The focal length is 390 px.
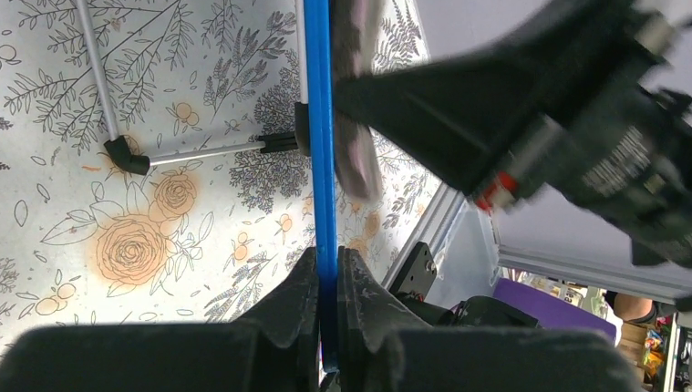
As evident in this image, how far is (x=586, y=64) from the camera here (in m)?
0.157

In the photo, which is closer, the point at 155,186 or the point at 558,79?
the point at 558,79

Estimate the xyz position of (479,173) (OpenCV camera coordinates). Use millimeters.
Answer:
(61, -10, 182)

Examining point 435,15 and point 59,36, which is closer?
point 59,36

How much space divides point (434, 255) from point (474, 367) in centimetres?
52.0

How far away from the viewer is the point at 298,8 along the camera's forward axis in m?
0.303

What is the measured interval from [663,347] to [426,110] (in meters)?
3.227

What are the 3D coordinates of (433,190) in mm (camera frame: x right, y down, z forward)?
(114, -7, 516)

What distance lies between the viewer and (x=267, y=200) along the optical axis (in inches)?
11.83

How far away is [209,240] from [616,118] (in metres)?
0.237

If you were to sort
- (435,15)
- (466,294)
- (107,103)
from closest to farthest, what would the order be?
(107,103)
(435,15)
(466,294)

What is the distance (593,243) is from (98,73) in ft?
2.343

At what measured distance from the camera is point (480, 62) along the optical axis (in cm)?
17.2

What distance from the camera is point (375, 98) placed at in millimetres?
192

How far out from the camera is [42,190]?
7.40 inches

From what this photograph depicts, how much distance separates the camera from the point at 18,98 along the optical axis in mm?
178

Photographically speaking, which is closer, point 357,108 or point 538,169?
point 538,169

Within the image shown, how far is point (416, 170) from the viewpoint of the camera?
47.5 centimetres

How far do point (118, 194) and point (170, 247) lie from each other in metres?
0.046

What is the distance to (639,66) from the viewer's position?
0.480 ft

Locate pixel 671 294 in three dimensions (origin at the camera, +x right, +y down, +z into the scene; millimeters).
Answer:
(503, 152, 603)

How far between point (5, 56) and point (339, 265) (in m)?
0.181

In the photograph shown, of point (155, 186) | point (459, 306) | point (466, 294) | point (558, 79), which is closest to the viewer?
point (558, 79)
